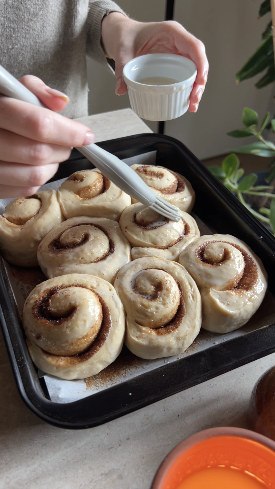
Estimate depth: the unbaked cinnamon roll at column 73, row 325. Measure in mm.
425 millimetres.
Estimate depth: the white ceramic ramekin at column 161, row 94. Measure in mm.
501 millimetres.
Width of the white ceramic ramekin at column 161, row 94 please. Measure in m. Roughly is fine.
0.08 metres.
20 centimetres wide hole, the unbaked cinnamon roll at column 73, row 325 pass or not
Yes.
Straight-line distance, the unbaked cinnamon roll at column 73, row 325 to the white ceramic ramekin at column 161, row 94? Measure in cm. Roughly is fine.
24 centimetres.
